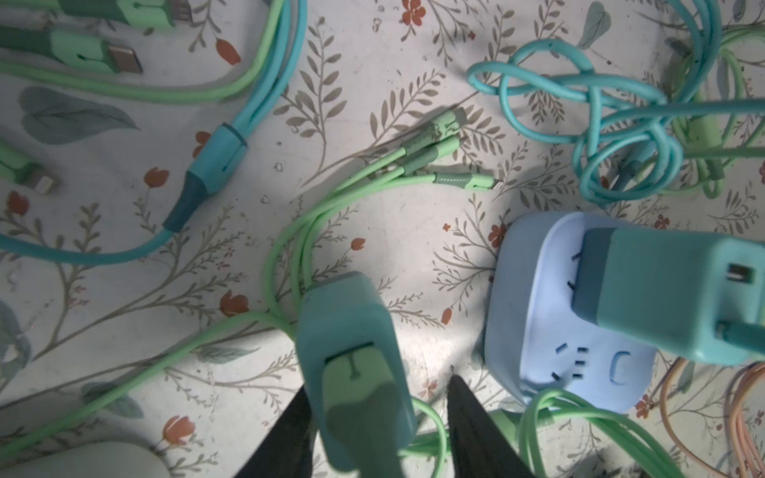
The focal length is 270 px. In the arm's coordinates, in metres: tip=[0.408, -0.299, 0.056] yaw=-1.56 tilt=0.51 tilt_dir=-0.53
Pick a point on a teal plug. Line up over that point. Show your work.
Teal plug: pixel (670, 287)
Where the gripper would land: (357, 347)
Gap right in the image ~ 0.095 m
Gap up in the image ~ 0.036 m
Image right, in the arm's axes = (cos(yaw), sin(yaw)) = (cos(-1.56), sin(-1.56)) = (0.011, -1.000)
Image up, in the arm's axes = (-sin(yaw), cos(yaw)) = (1.000, 0.011)
Move = gap right * image right + gap up * image up = 0.095 * (0.011, -1.000) + 0.036 * (1.000, 0.011) = (0.037, -0.095) m
Target = tip + move = (0.408, -0.299) + (0.037, -0.095) = (0.445, -0.394) m
Distance to move = sqrt(0.037**2 + (-0.095)**2) = 0.102 m
Lined up before moving (within 0.02 m)? 0.102 >= 0.02, so no
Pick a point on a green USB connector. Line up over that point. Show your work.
Green USB connector: pixel (86, 52)
Where the gripper would land: (357, 347)
Gap right in the image ~ -0.094 m
Gap up in the image ~ 0.109 m
Image right, in the arm's axes = (cos(yaw), sin(yaw)) = (cos(-1.56), sin(-1.56)) = (0.011, -1.000)
Image up, in the arm's axes = (-sin(yaw), cos(yaw)) = (1.000, 0.011)
Move = gap right * image right + gap up * image up = -0.094 * (0.011, -1.000) + 0.109 * (1.000, 0.011) = (0.108, 0.095) m
Target = tip + move = (0.408, -0.299) + (0.108, 0.095) = (0.516, -0.204) m
Distance to move = sqrt(0.108**2 + 0.095**2) = 0.144 m
Lined up before moving (within 0.02 m)? 0.144 >= 0.02, so no
